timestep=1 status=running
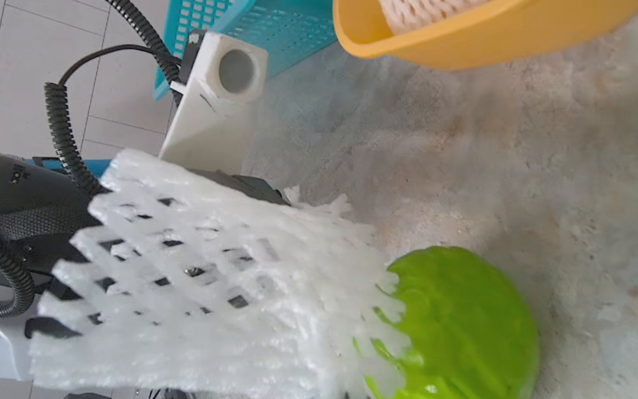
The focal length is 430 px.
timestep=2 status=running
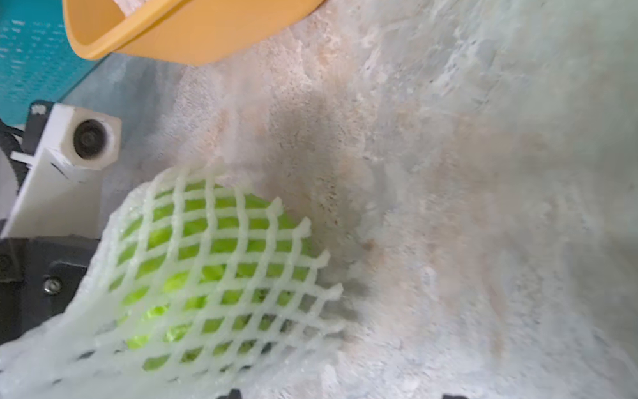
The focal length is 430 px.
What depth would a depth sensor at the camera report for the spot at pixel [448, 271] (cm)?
14.6cm
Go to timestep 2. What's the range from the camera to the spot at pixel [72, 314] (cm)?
14.3cm
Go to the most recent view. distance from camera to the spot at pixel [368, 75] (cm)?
17.0cm
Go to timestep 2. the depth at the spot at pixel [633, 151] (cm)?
10.8cm
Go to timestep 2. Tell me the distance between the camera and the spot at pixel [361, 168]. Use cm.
17.2cm
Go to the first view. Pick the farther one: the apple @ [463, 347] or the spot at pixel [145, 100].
the spot at pixel [145, 100]
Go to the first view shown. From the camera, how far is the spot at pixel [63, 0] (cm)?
66.8cm
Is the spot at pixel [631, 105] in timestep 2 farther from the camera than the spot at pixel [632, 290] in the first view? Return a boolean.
false
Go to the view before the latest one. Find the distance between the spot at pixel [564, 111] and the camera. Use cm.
18.6cm
